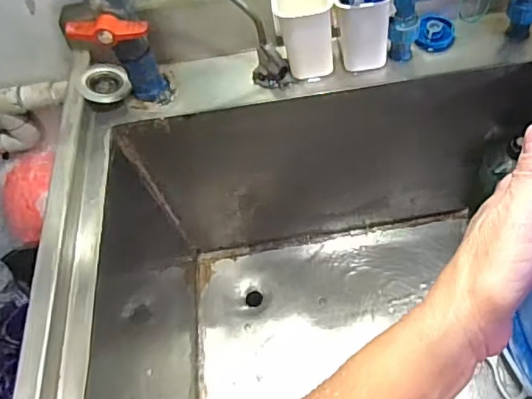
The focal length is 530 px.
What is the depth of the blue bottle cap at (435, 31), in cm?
72.9
